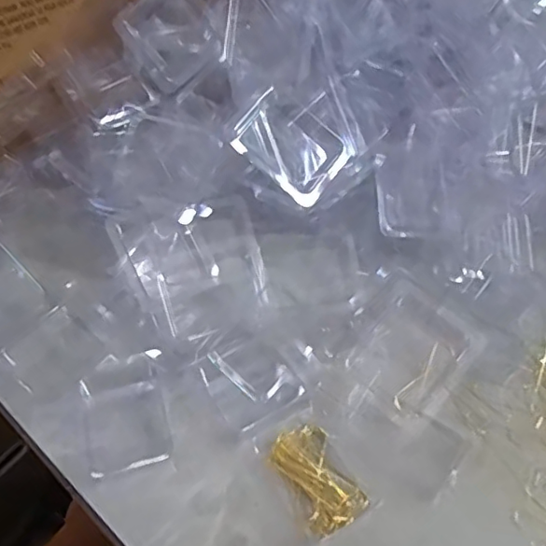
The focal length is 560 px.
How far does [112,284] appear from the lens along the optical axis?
1.605 ft

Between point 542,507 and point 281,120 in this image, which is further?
point 281,120

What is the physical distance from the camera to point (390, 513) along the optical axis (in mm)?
384

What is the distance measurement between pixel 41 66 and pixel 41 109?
44mm

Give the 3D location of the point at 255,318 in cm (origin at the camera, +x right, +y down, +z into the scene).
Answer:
(-1.5, 3.7, 45.9)

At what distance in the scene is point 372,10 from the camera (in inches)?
21.32

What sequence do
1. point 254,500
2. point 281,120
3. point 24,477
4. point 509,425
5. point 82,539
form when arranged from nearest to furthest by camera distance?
point 254,500
point 509,425
point 281,120
point 82,539
point 24,477

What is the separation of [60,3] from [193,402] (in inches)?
17.45

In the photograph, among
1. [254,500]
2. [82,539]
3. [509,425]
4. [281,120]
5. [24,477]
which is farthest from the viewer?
[24,477]

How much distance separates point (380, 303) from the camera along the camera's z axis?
0.49m

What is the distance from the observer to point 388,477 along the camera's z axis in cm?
39.9

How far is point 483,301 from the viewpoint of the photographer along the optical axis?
1.609ft

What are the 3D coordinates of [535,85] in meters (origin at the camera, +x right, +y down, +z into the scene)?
(0.251, -0.181, 0.552)

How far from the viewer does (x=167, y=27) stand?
53.6 cm

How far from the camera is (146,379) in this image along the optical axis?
0.44m

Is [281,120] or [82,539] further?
[82,539]

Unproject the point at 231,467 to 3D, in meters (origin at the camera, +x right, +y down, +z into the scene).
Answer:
(-0.030, 0.133, 0.397)

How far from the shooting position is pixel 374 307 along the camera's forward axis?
48.6 centimetres

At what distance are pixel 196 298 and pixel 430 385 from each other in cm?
19.2

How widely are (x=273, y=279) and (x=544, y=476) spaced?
23.7 cm

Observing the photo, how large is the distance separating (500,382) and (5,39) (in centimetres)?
56.4

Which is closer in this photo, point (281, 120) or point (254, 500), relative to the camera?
point (254, 500)

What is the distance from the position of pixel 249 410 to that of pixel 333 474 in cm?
7.2
